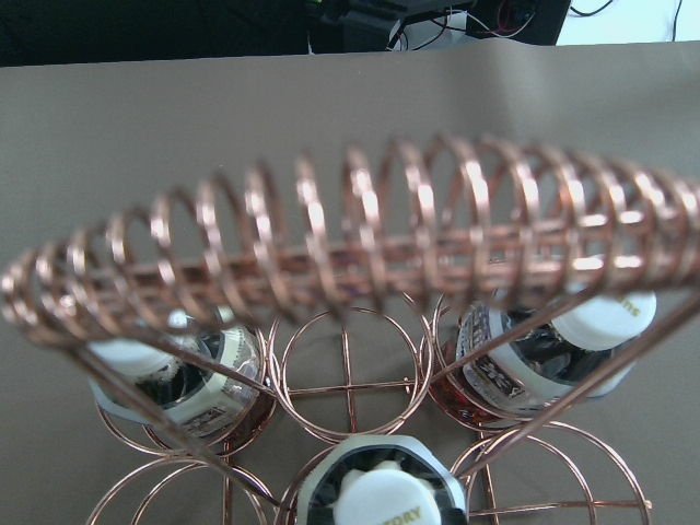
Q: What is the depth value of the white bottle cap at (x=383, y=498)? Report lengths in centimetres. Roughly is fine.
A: Approximately 15 cm.
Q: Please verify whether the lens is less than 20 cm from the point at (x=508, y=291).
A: Yes.
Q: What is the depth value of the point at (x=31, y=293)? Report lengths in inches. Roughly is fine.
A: It's 4 in away.
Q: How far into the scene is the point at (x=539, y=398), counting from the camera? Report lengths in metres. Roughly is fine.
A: The depth is 0.21 m.
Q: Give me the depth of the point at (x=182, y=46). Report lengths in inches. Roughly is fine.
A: It's about 21 in away.
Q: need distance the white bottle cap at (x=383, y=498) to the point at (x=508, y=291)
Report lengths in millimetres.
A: Close to 80 mm.
